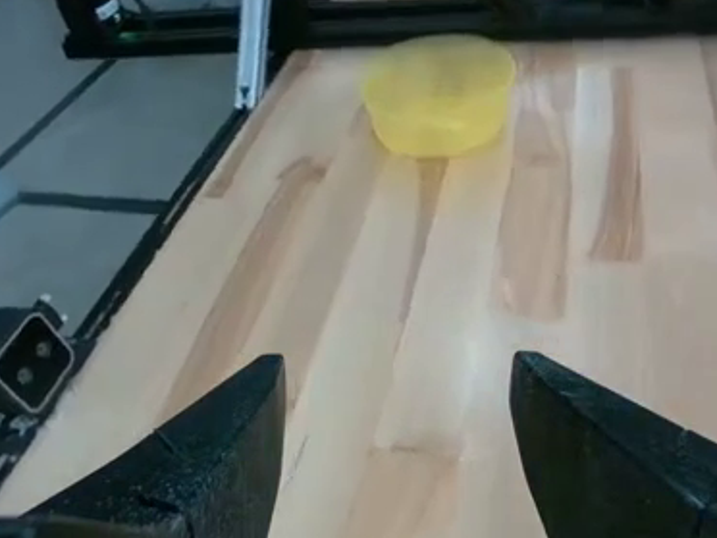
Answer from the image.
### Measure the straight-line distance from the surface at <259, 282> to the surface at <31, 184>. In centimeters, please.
I get 212.6 cm.

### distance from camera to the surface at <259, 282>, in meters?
0.406 m, roughly.

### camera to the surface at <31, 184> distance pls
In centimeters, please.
Approximately 220.5 cm.

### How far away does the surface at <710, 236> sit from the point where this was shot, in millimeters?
375 mm, roughly.

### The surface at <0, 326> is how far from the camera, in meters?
0.330 m, roughly.

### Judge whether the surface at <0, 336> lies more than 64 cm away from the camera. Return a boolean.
false

